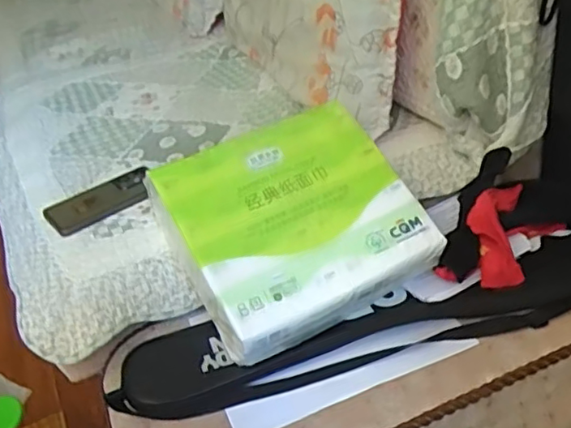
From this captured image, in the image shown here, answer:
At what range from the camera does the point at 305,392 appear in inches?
26.12

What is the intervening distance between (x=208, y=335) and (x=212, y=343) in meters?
0.020

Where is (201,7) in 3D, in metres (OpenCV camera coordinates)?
(-0.210, -0.517, 1.511)

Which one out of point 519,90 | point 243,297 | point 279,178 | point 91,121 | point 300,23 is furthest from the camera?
point 91,121

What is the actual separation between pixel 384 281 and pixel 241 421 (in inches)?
9.07

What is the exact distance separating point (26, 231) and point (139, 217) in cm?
17.4

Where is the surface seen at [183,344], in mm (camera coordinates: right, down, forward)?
(-124, 158, 725)

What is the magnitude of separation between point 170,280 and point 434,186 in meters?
0.403

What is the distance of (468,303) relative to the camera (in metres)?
0.736

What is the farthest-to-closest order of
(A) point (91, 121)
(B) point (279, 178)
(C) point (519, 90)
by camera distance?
1. (A) point (91, 121)
2. (C) point (519, 90)
3. (B) point (279, 178)

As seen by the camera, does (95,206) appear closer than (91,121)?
Yes

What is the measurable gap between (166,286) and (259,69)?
607 mm

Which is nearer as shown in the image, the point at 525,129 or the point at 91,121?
the point at 525,129

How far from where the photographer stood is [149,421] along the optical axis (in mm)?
673

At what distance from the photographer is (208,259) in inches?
27.00

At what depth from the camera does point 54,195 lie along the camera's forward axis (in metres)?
0.903

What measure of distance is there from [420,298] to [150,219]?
0.374m

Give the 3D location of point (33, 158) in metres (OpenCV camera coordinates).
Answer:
(-0.445, -0.098, 1.064)

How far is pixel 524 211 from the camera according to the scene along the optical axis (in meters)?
0.845

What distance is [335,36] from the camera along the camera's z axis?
89.8 cm

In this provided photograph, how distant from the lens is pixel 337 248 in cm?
70.4

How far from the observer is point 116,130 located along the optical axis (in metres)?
1.085

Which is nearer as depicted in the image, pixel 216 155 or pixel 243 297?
pixel 243 297
